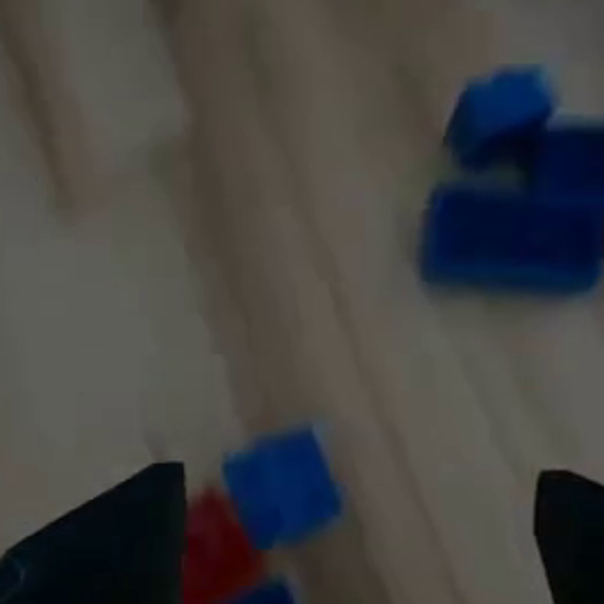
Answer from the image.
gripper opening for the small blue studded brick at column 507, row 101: 0.04 m
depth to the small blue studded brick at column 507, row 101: 0.28 m
